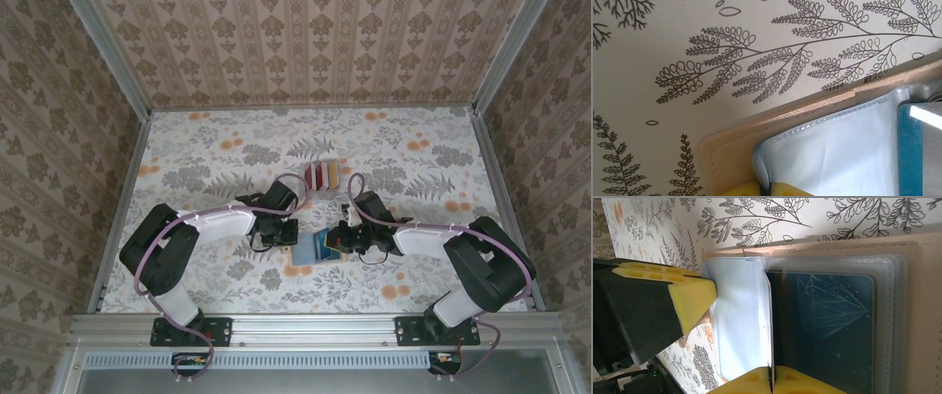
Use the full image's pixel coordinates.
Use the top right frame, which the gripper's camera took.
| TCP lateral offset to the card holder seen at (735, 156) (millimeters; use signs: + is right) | -11 |
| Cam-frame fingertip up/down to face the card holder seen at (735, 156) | up |
